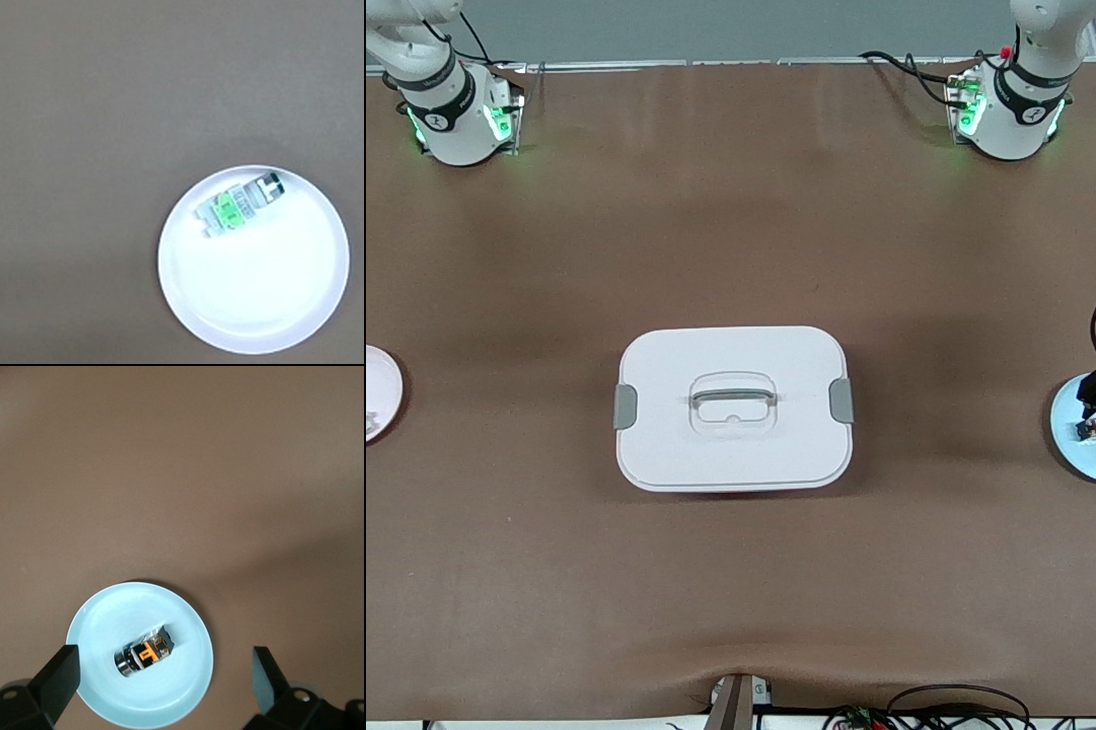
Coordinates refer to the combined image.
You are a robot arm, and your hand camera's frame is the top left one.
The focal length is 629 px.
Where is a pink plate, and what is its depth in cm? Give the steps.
Location: (277, 300)
Opposite edges: (187, 327), (321, 192)
Apparent size = √((321 − 187)² + (327 − 192)²) = 190 px
Actual size ≈ 18.5 cm
Depth = focal length × actual size ÷ apparent size = 629 × 18.5 ÷ 190 = 61.2 cm
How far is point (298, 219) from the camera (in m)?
0.614
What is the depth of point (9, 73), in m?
0.617
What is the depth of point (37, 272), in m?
0.630
